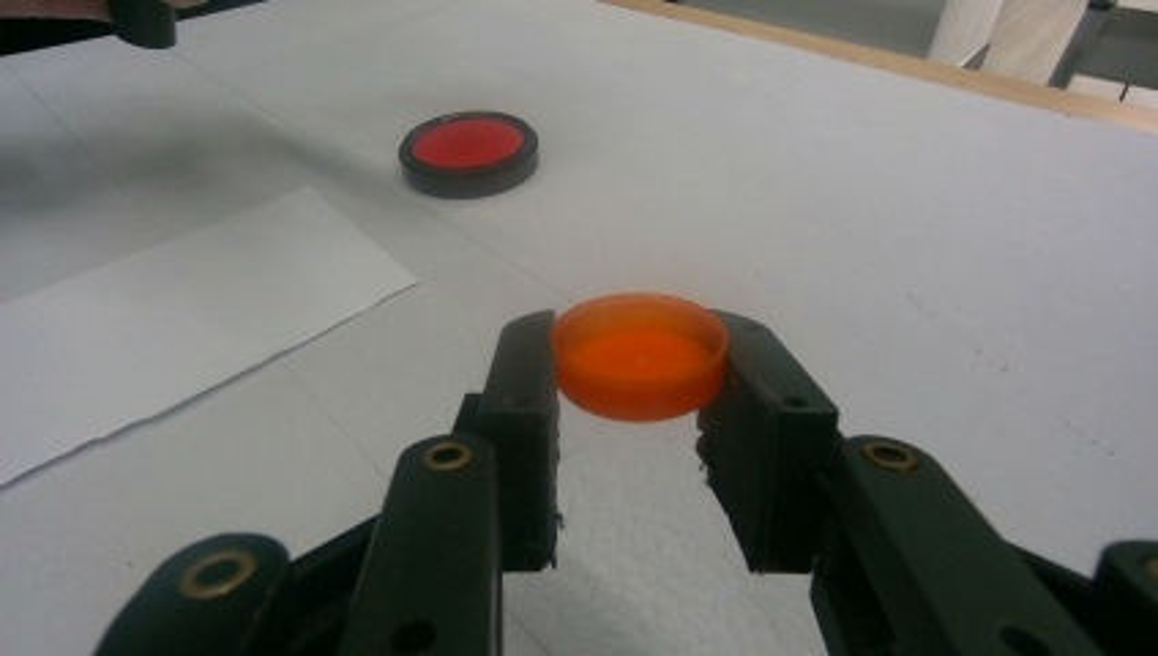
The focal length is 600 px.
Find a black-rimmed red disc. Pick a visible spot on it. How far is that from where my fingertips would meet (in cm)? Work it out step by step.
Where the fingertips would meet: at (625, 362), depth: about 11.2 cm
Black-rimmed red disc: at (468, 154), depth: about 28.6 cm
Forward = object depth - fingertip depth = 28.6 - 11.2 = 17.4 cm
Right of the fingertips: about -6.2 cm
Down from the fingertips: about -9.0 cm
Total distance = sqrt(forward^2 + right^2 + down^2) = sqrt(17.4^2 + (-6.2)^2 + (-9.0)^2) = 20.5 cm
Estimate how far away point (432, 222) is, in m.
0.265
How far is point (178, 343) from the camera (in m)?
0.213
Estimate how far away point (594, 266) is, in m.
0.239
